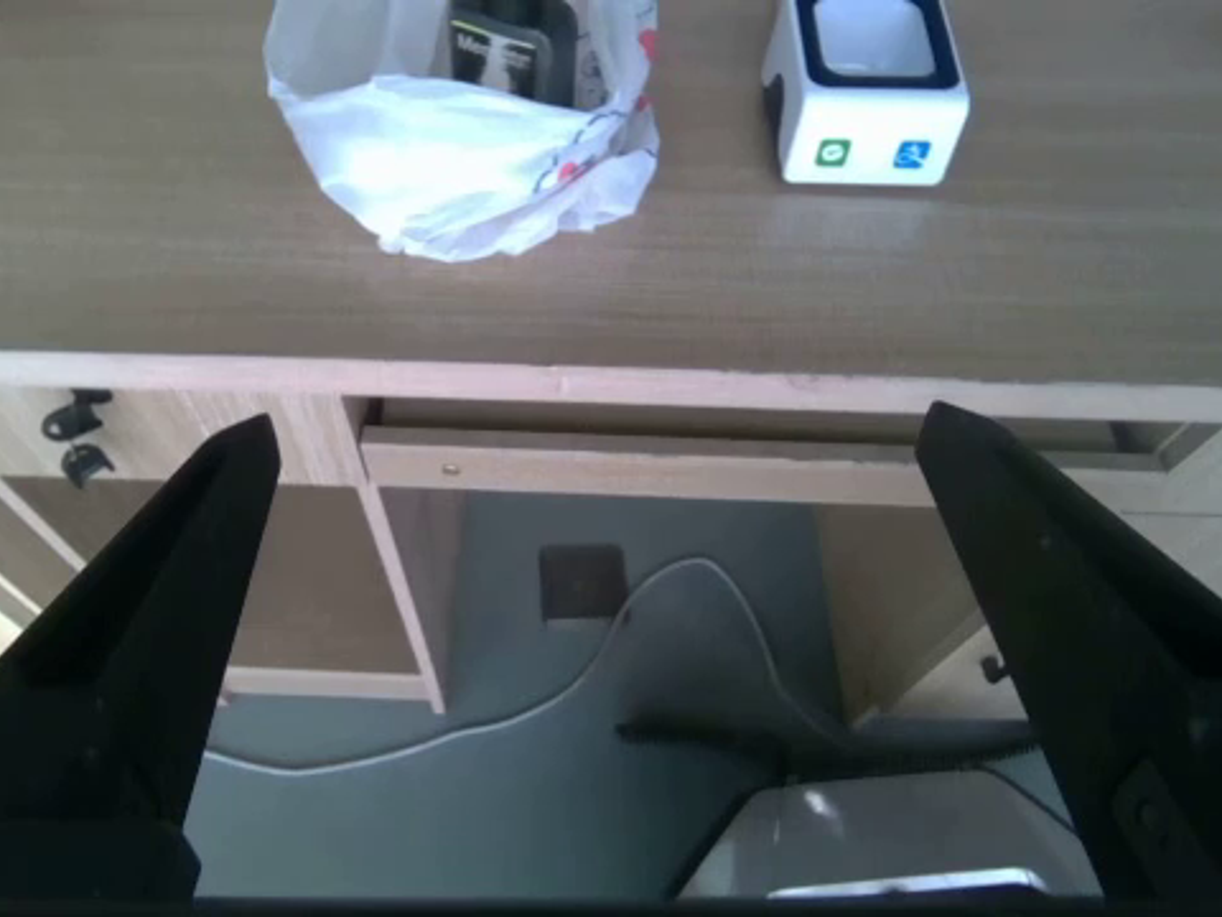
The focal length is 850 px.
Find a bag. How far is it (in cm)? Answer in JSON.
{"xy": [469, 169], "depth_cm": 42.1}
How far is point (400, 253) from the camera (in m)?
0.464
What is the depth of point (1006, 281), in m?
0.460
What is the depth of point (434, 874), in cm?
93.0
